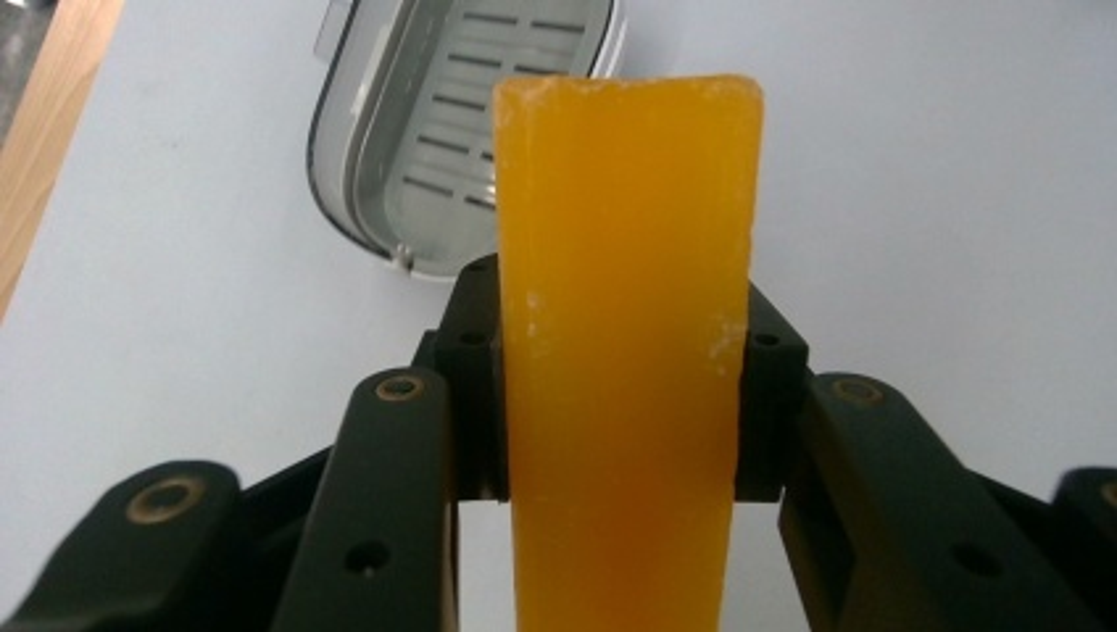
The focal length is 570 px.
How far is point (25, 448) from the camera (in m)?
0.272
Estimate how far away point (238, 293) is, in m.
0.258
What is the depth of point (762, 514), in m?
0.220
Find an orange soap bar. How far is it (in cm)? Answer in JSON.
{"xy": [625, 154], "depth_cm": 7.1}
